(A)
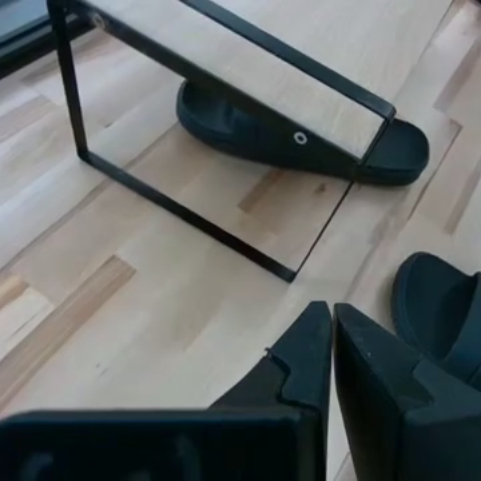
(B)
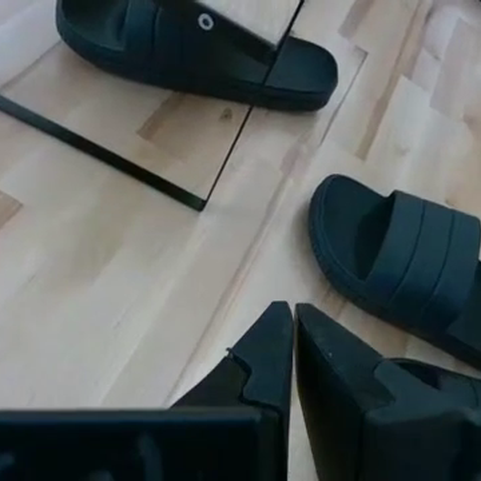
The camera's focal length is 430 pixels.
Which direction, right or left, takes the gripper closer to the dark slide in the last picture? Right
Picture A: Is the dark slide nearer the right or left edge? Right
